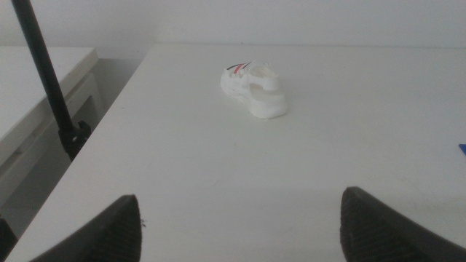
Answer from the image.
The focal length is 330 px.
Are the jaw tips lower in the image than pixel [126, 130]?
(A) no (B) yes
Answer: (B)
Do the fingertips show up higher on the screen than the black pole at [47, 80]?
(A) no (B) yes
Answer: (A)
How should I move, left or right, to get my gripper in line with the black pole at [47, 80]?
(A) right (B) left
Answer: (B)
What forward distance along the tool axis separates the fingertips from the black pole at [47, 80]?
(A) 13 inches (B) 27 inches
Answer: (A)
